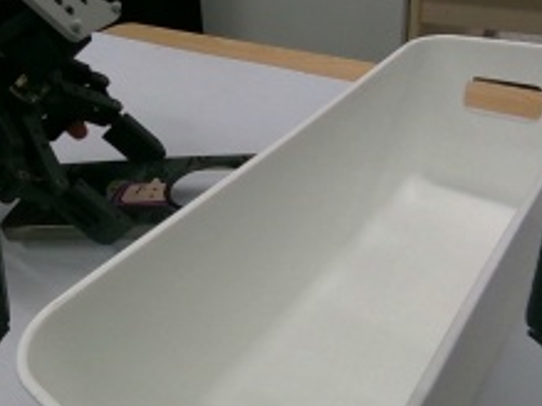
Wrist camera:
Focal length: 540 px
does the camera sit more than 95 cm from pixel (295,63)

No

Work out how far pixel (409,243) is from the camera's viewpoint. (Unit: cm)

I'd say 30.5 cm.

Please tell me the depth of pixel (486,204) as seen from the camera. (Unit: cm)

About 33.0 cm from the camera.

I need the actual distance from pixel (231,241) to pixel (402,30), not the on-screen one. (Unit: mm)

roughly 1499 mm

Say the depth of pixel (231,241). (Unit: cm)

Somewhere near 21.1 cm.

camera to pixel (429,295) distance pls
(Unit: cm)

Looks like 27.2 cm.

